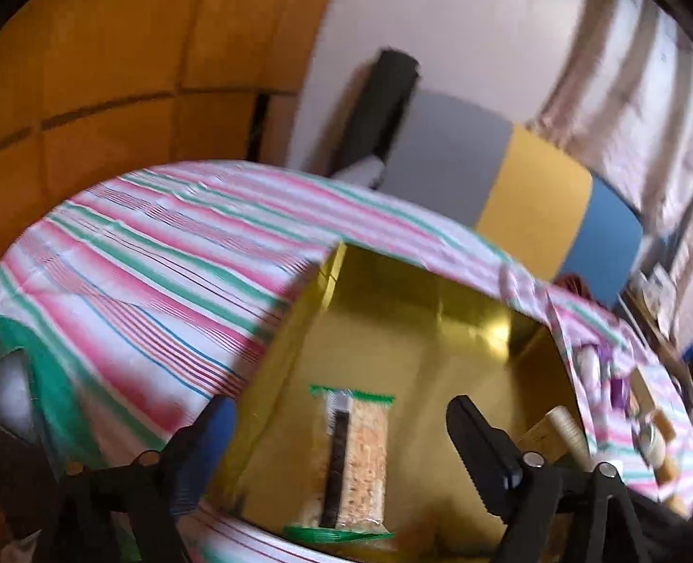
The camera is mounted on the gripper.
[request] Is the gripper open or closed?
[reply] The gripper is open.
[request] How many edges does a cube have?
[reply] Twelve edges
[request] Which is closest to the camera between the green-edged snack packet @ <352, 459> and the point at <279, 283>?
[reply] Closer: the green-edged snack packet @ <352, 459>
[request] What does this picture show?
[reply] It shows a two-fingered gripper over a gold-coloured box that holds a packet, on a bed-like surface with a striped cover.
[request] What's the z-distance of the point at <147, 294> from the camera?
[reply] Close to 9.3 inches.
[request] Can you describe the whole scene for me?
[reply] A shallow gold-coloured box or tray sits on a striped cloth in pink, green and white, with a clear packet with green ends inside it. Dark gripper fingers reach in from the bottom of the view, and several small items lie on the cloth at the right. Behind are brown panels, a pale wall, a curtain and a rounded panel in grey, yellow and blue.
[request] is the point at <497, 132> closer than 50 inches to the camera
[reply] yep
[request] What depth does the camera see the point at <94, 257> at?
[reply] Estimated at 10.0 inches.
